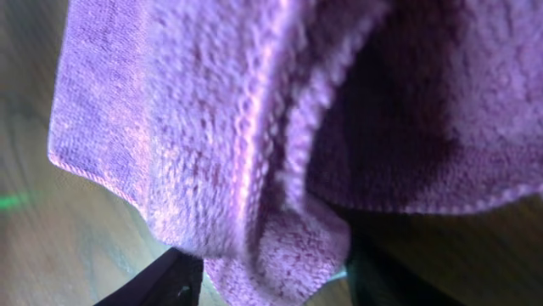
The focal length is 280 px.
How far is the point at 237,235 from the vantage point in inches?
2.66

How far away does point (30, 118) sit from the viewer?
0.183 metres

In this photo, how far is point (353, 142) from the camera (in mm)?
81

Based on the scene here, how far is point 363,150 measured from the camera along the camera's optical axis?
0.263 ft

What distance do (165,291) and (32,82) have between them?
7.23 inches

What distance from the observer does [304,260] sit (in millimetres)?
79

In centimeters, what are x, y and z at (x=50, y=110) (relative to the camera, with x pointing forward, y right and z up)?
(17.1, -13.7, 2.6)

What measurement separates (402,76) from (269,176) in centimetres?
4.4

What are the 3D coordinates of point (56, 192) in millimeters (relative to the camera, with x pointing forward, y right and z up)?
(179, -140, -27)

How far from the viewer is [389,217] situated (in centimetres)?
8.9

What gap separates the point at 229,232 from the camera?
67 millimetres

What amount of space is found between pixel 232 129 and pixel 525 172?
2.72 inches

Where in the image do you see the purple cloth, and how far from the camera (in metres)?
[255, 127], 0.058 metres

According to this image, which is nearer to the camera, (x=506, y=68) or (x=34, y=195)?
(x=506, y=68)

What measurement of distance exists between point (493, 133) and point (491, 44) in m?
0.020

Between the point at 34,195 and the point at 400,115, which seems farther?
the point at 34,195

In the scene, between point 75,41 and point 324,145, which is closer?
point 324,145

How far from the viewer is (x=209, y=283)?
5.01 inches
